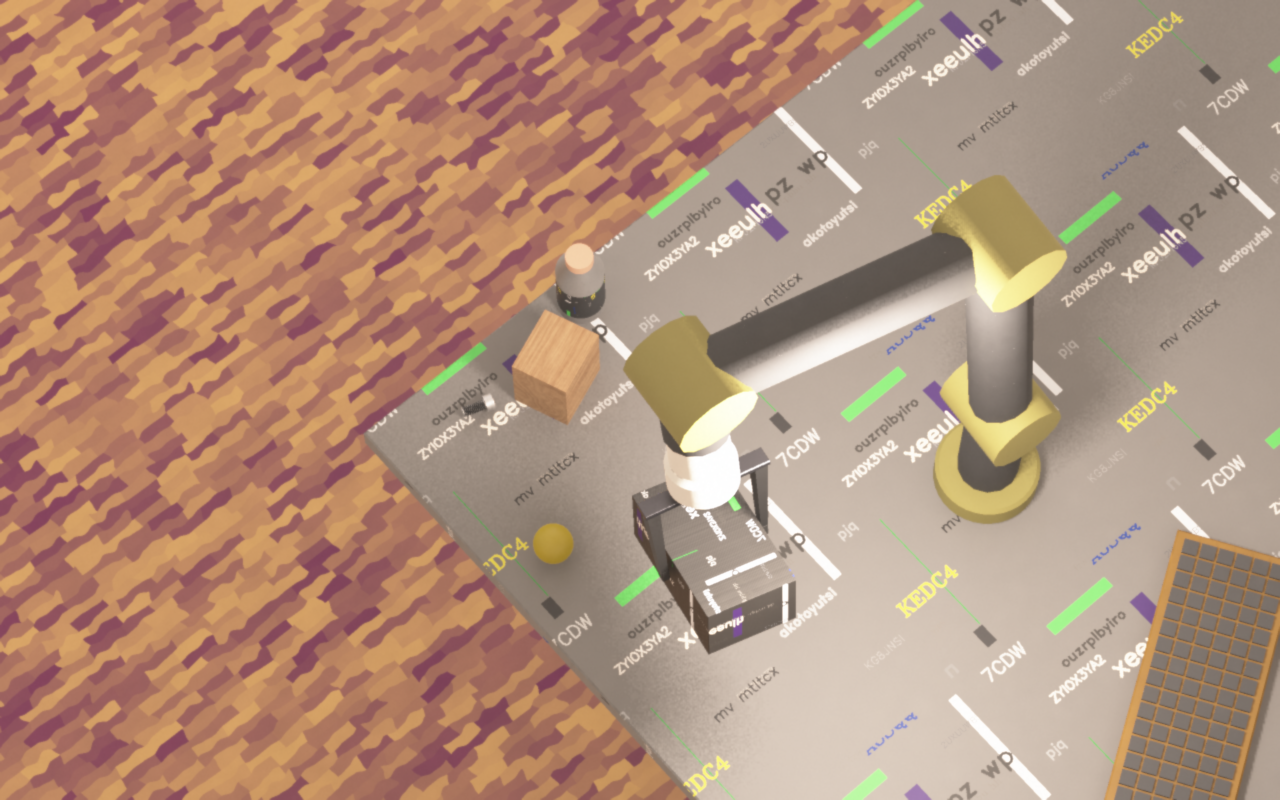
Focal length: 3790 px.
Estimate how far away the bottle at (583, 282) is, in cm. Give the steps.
Actual size ≈ 5.1 cm
Endpoints: (556, 284), (604, 282)
Apparent size = √((604 - 556)² + (284 - 282)²) = 48 px
Distance = focal length · actual size / apparent size = 3790 · 5.1 / 48 = 402.7 cm
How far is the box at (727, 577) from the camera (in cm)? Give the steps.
Actual size ≈ 14.5 cm
Endpoints: (683, 505), (761, 631)
Apparent size = √((761 - 683)² + (631 - 505)²) = 148 px
Distance = focal length · actual size / apparent size = 3790 · 14.5 / 148 = 371.3 cm
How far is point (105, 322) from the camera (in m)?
5.160
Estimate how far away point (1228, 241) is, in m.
4.160
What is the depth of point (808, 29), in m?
5.333
